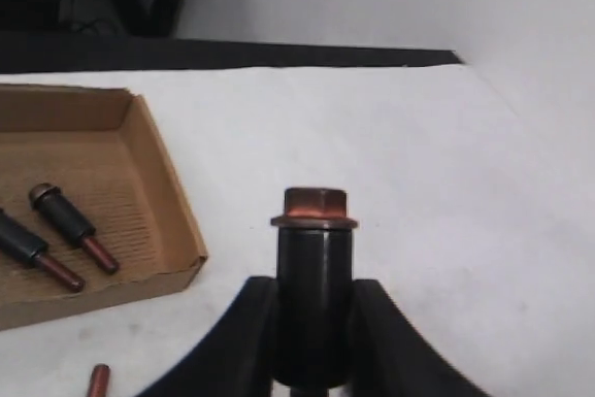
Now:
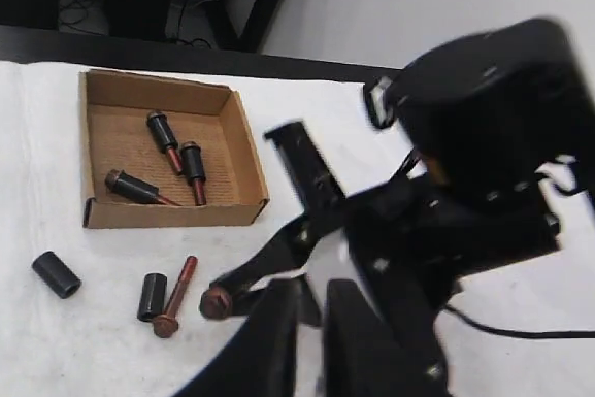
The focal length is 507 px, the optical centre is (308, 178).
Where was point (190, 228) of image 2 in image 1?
[90, 312]
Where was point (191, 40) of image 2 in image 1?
[91, 21]
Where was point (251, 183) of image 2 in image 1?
[177, 229]
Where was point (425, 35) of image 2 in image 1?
[363, 4]
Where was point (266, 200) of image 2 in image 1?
[203, 258]
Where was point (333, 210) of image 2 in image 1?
moved
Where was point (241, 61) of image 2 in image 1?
[148, 50]
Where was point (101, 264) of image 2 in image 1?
out of view
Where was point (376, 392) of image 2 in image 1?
on the gripper
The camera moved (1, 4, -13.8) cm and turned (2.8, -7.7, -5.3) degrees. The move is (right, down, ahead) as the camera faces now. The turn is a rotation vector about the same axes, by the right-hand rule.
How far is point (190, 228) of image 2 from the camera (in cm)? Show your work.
Match in image 1: (90, 312)
Lens distortion: small
With the camera's turn undone = (90, 312) rotated by (-2.8, 7.7, 5.3) degrees = (153, 315)
Shift in y = 315 − 228 = 87 px
Pixels from centre = 315 − 178 = 137 px
Depth = (focal length × move down − pixels from centre × move ahead) ÷ shift = (507 × 4 − 137 × (-13.8)) ÷ 87 = (2028 − (-1890.6)) ÷ 87 = 3918.6 ÷ 87 = 45.0 cm
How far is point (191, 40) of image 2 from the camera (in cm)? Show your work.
Match in image 1: (91, 21)
Lens distortion: small
With the camera's turn undone = (91, 21) rotated by (-2.8, 7.7, 5.3) degrees = (183, 39)
Shift in x = 183 − 191 = -8 px, too small to triangulate
Estimated depth ≈ 183.0 cm
